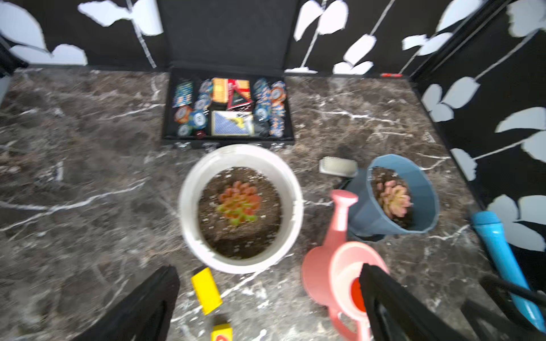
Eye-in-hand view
Grasp planning: width of the succulent near (x=239, y=199)?
Answer:
approx. 60 mm
Quick check: width of the wide round white plastic pot near (x=236, y=155)?
Answer:
approx. 165 mm
How far does the camera sit from the pink watering can near (x=332, y=263)?
Answer:
approx. 271 mm
